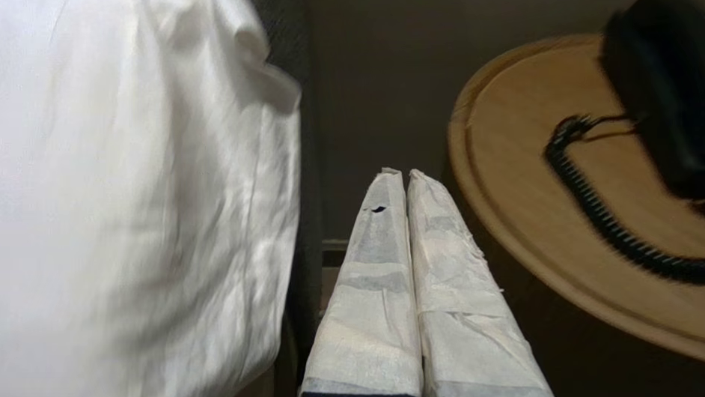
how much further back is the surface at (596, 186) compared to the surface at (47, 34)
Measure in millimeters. 80
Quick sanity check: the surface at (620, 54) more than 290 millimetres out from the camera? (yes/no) yes
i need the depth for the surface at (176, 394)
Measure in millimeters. 264
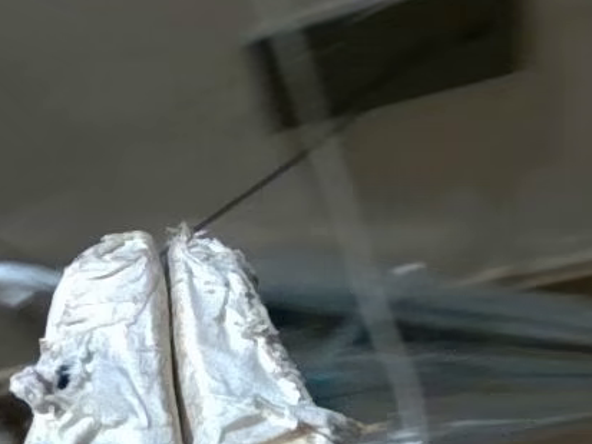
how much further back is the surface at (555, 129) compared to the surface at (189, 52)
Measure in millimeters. 122
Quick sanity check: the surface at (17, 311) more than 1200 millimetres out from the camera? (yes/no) no
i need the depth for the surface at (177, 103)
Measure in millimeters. 671
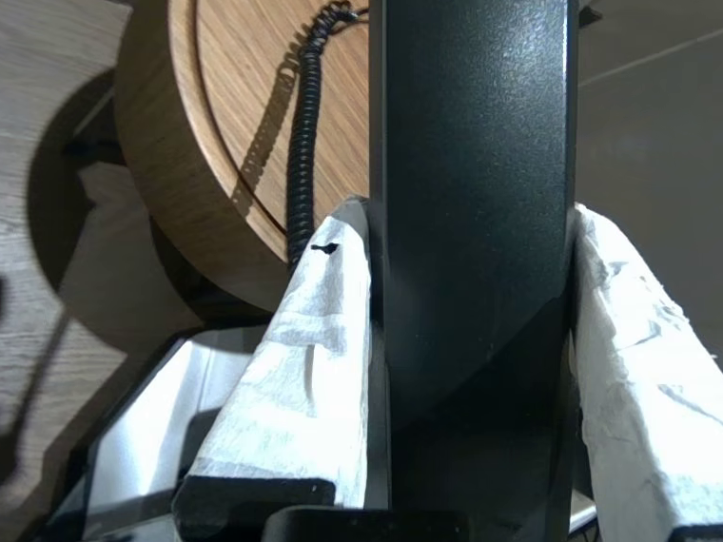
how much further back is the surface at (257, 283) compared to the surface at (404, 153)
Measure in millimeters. 386
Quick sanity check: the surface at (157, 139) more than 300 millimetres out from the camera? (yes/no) yes
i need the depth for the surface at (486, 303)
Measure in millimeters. 93
